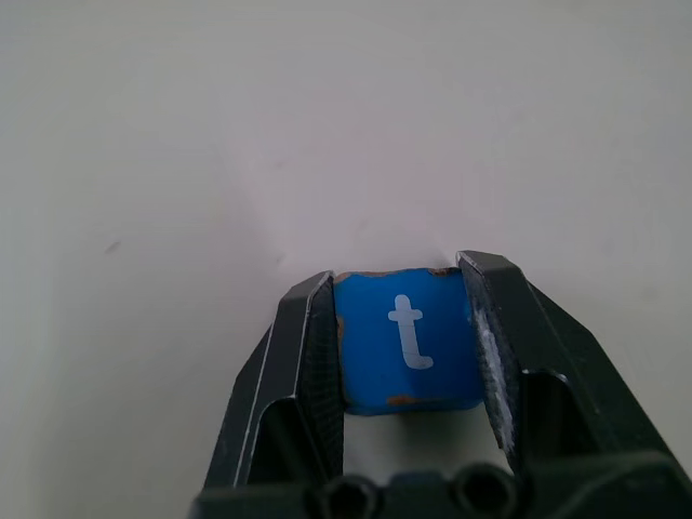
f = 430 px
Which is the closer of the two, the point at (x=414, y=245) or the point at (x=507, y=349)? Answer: point at (x=507, y=349)
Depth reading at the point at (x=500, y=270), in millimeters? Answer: 81
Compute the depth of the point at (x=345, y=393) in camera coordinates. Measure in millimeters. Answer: 91
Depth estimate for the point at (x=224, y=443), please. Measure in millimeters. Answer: 60
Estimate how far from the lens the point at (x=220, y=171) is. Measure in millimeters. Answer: 130
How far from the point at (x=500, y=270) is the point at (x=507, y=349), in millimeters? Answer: 19
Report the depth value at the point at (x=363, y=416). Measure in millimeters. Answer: 100
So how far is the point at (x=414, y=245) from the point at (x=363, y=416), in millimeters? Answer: 48
